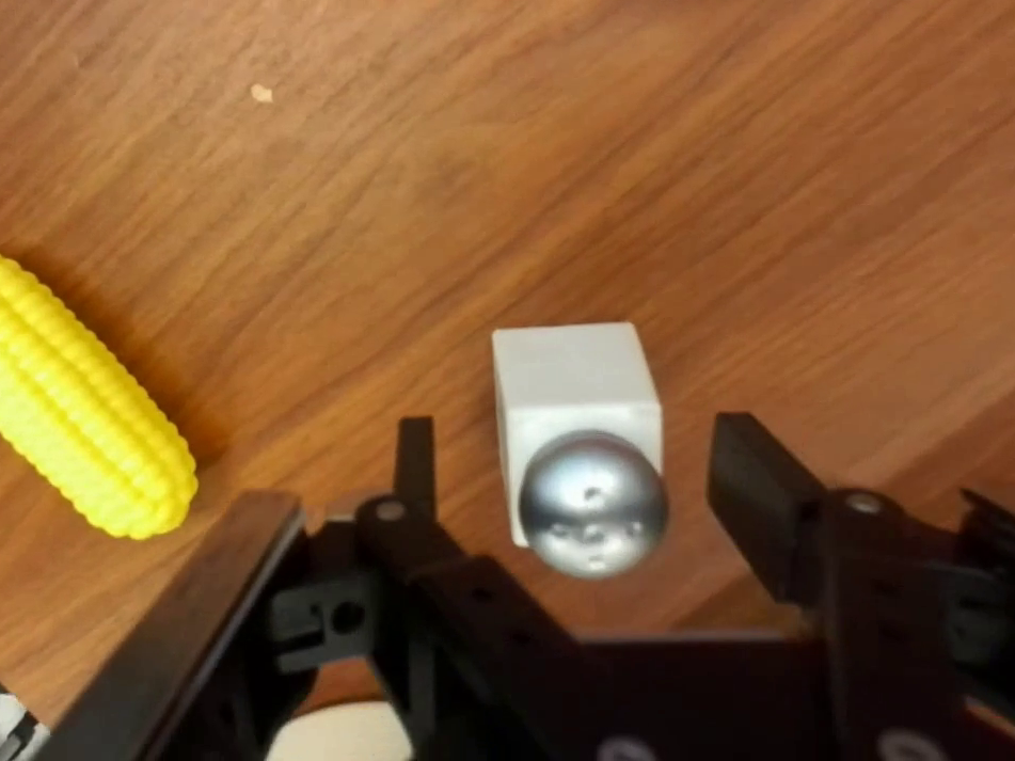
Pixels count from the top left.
Reading the picture like a line of English text, which of the yellow corn or the shiny grey cap located at (592,492) would you reach first?
Answer: The yellow corn
Suppose the picture is reflected across a vertical line. Would the shiny grey cap located at (592,492) then sit to the right or left of the yellow corn?
Answer: Left
Rejecting the object shown higher in the frame, which of the yellow corn or the shiny grey cap located at (592,492) would be chosen?
Answer: The shiny grey cap
If you slide a card upward over the picture from the bottom, which of the yellow corn or the shiny grey cap located at (592,492) disappears sooner?
Answer: The shiny grey cap
